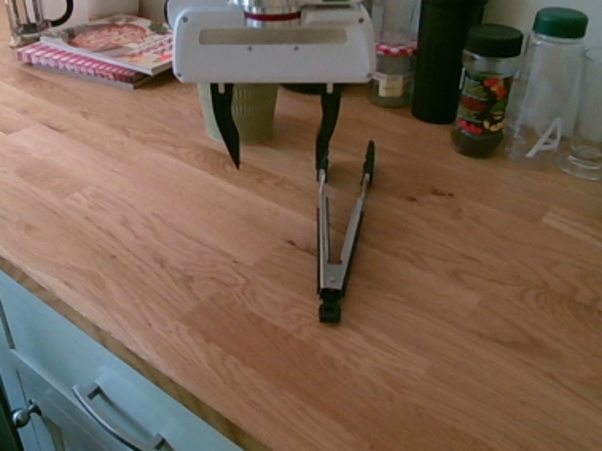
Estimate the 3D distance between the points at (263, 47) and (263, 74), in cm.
2.7
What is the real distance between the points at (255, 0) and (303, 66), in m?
0.081
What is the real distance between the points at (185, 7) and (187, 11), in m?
0.005
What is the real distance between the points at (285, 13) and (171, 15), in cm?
11.5
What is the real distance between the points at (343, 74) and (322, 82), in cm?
2.3
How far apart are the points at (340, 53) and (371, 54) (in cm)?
3.0
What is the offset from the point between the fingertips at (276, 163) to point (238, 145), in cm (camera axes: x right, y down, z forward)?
-4.0, -1.8, -1.5
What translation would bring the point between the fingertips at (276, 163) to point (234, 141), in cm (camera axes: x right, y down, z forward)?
-4.3, -2.2, -2.0
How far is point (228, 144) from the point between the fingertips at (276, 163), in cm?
5.7
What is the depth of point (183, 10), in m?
0.595
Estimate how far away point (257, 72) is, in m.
0.616
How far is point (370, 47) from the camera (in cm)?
59.3
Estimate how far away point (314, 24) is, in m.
0.594
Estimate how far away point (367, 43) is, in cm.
59.2
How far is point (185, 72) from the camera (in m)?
0.621
